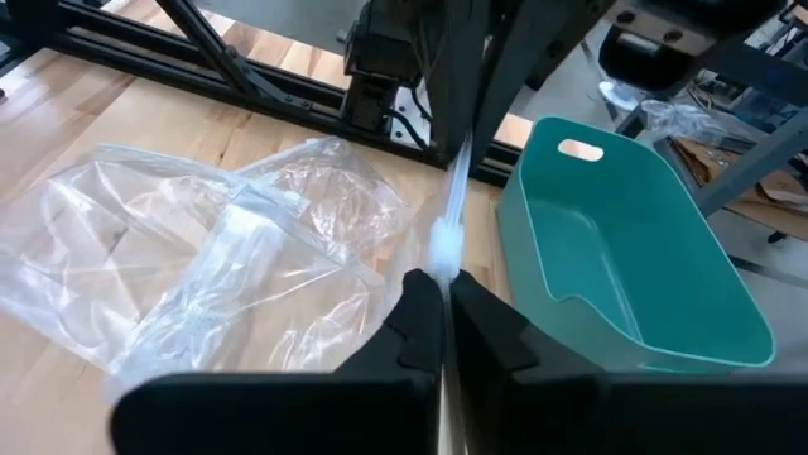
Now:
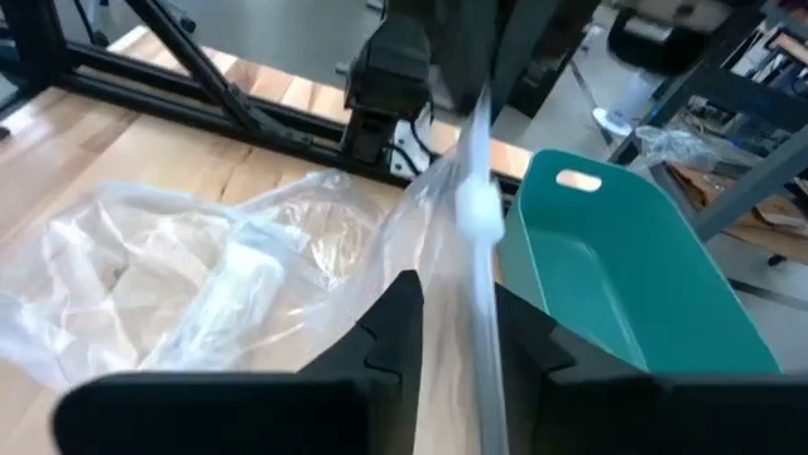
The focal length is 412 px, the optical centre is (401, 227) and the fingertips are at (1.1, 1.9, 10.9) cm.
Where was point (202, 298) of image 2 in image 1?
[201, 259]
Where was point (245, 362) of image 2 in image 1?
[245, 319]
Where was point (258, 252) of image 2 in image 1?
[257, 215]
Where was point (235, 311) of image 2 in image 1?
[234, 272]
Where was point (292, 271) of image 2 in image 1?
[291, 234]
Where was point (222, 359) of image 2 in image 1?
[223, 316]
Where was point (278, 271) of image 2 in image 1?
[277, 234]
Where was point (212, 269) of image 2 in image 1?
[211, 232]
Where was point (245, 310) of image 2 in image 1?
[244, 271]
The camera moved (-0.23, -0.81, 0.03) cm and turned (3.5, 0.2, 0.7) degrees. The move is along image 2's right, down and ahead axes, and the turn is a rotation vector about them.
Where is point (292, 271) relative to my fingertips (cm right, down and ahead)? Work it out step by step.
In image 1: (291, 234)
Lens distortion: small
Without the rotation = (291, 234) rotated by (-3.5, -0.2, -0.7) degrees = (289, 261)
Shift in y = 261 - 271 = -10 px
Pixels from centre = 261 - 227 = 34 px
Depth = (focal length × move down - pixels from centre × move ahead) / shift = (412 × (-0.81) - 34 × 0.03) / (-10) = (-333.72 - 1.02) / (-10) = -334.74 / (-10) = 33.5 cm
Right of the camera = (x - centre x) × depth / focal length = (292 - 401) × 33.5 / 412 = -8.9 cm
Down from the camera = (y - centre y) × depth / focal length = (271 - 227) × 33.5 / 412 = 3.6 cm
Offset = (right, down, depth) - fingertips = (-8.9, 3.6, 33.5) - (1.1, 1.9, 10.9) = (-10.0, 1.7, 22.6) cm
Is that point where the fingertips would close? no
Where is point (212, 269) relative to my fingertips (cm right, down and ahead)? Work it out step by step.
In image 1: (211, 232)
Lens distortion: small
Without the rotation = (211, 232) rotated by (-3.5, -0.2, -0.7) degrees = (209, 260)
Shift in y = 260 - 269 = -9 px, too small to triangulate
Depth ≈ 31.1 cm
Right of the camera = (x - centre x) × depth / focal length = (212 - 401) × 31.1 / 412 = -14.3 cm
Down from the camera = (y - centre y) × depth / focal length = (269 - 227) × 31.1 / 412 = 3.2 cm
Offset = (right, down, depth) - fingertips = (-14.3, 3.2, 31.1) - (1.1, 1.9, 10.9) = (-15.4, 1.3, 20.2) cm
Is that point where the fingertips would close? no
